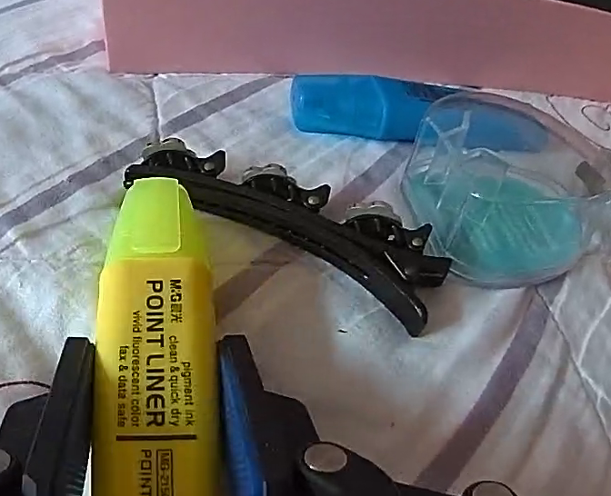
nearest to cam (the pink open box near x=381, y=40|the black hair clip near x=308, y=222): the black hair clip
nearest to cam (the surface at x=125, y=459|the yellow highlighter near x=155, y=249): the surface at x=125, y=459
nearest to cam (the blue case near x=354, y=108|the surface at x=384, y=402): the surface at x=384, y=402
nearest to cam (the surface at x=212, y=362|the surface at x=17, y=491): the surface at x=17, y=491
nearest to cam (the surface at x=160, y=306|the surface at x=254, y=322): the surface at x=160, y=306
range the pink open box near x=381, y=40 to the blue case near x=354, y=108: 5 centimetres
